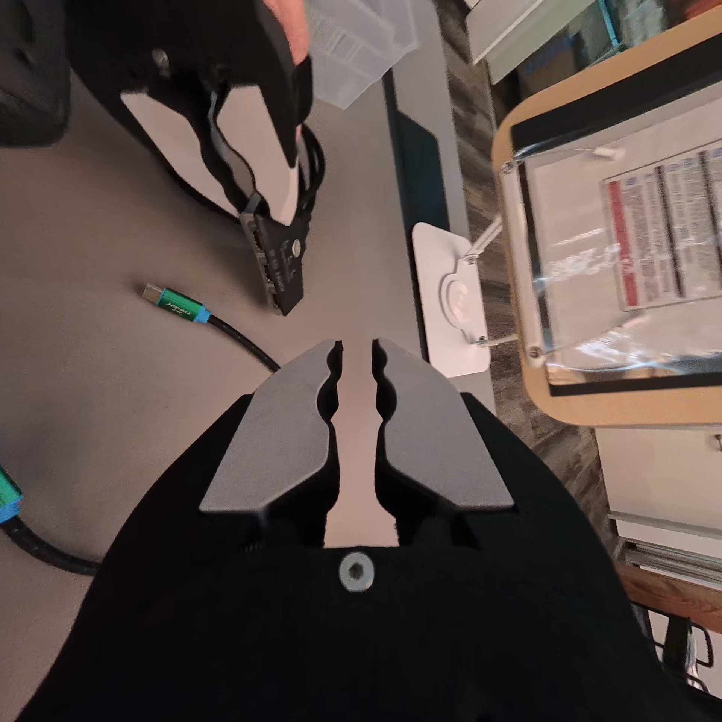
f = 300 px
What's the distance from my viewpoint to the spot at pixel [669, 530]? 286.1 cm
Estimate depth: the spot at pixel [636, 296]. 27.4 cm
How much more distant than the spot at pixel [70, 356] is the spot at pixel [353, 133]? 18.7 cm
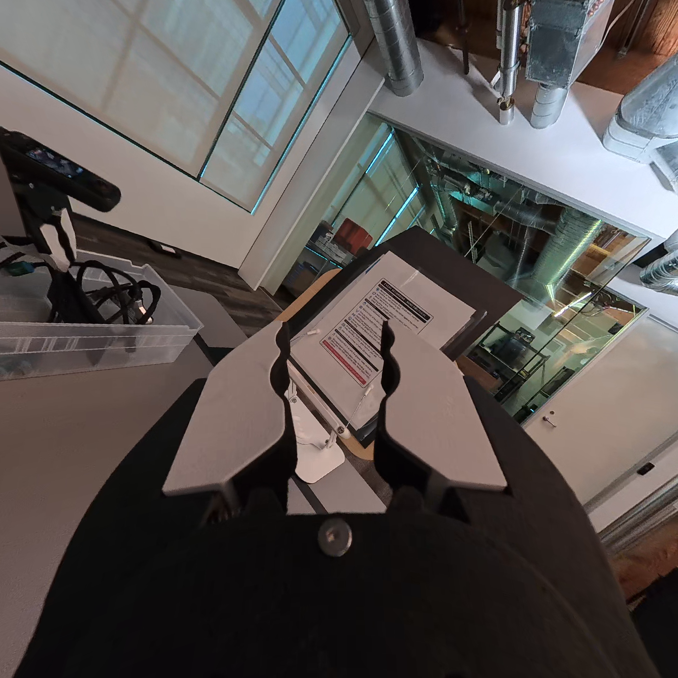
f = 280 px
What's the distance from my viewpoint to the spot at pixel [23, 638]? 22.1 cm
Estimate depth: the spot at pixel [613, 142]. 205.6 cm
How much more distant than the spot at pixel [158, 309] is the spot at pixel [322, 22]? 208.2 cm
